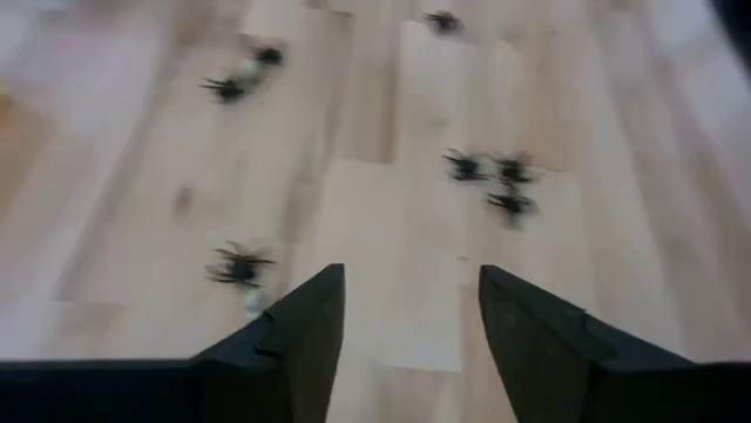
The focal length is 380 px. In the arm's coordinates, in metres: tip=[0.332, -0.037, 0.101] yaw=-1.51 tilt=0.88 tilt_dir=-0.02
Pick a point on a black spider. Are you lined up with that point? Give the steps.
Black spider: pixel (236, 270)
Going straight down, the gripper lands at: (378, 352)
Offset right in the image: about -0.081 m
Offset up in the image: about 0.042 m
Image right, in the arm's axes = (cos(yaw), sin(yaw)) = (cos(-1.51), sin(-1.51)) = (0.061, -0.998)
Image up, in the arm's axes = (-sin(yaw), cos(yaw)) = (0.998, 0.061)
Move = offset right * image right + offset up * image up = -0.081 * (0.061, -0.998) + 0.042 * (0.998, 0.061) = (0.037, 0.083) m
New position = tip + move = (0.332, -0.037) + (0.037, 0.083) = (0.369, 0.046) m
Length of the move = sqrt(0.037^2 + 0.083^2) = 0.091 m
Lined up (within 0.02 m)? 0.091 >= 0.02, so no
